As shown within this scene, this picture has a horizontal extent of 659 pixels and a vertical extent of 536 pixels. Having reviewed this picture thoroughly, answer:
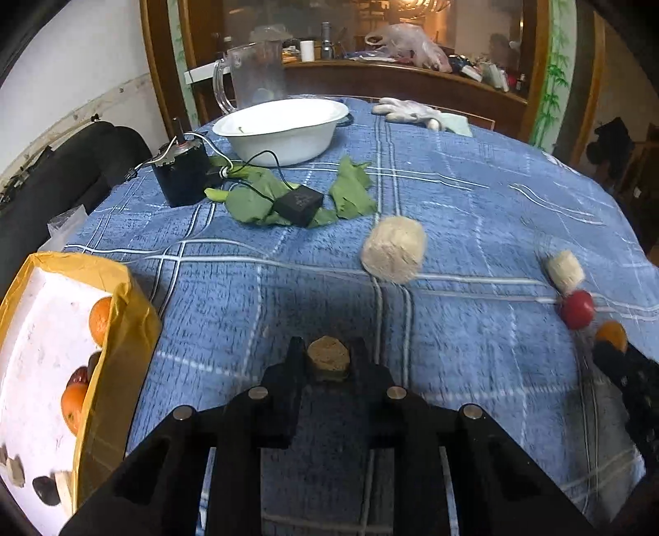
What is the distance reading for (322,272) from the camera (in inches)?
6.17

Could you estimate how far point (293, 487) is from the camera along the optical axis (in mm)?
86

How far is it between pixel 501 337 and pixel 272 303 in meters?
0.140

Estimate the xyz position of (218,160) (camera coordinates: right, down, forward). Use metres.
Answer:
(-0.109, -0.119, 0.219)

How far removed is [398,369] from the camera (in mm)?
120

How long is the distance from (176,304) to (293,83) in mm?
775

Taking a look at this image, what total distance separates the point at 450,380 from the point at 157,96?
1.389 meters

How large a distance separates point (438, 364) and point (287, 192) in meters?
0.153

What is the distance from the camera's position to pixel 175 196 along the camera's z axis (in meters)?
0.208

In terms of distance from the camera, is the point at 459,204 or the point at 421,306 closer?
the point at 421,306

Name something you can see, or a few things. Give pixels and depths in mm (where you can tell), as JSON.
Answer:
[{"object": "yellow-edged box", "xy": [119, 330], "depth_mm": 97}, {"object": "black block", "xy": [298, 204], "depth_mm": 173}, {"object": "white bowl", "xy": [284, 128]}]

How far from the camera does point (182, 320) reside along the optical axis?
0.461ft

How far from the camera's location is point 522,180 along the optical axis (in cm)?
24.5

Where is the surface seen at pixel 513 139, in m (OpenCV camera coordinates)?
(0.358, -0.267, 0.334)

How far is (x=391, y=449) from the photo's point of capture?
0.314 feet

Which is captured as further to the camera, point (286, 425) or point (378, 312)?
point (378, 312)

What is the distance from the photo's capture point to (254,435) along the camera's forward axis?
0.061 meters

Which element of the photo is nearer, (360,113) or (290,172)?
(290,172)
